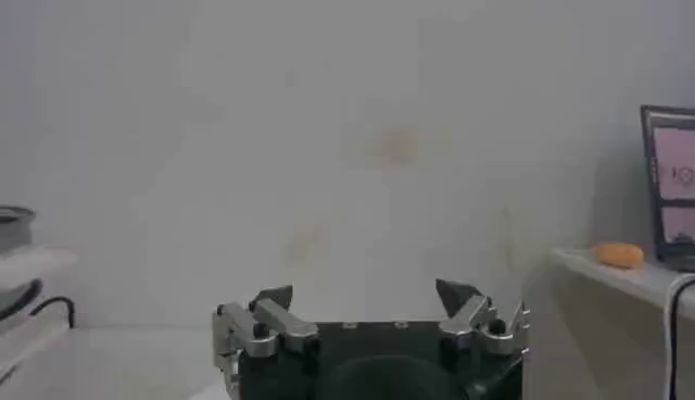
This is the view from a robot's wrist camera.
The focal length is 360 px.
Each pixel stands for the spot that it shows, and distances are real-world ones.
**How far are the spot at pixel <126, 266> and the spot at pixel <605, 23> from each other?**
It comes to 91.0 cm.

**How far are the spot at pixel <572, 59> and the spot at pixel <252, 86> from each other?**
It comes to 54.9 cm.

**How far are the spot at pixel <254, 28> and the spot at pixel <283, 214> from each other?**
It comes to 29.4 cm.

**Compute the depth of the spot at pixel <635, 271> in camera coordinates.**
Approximately 50.3 cm.

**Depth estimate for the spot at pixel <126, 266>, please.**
57.2 cm.

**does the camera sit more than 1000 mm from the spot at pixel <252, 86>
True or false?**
False.

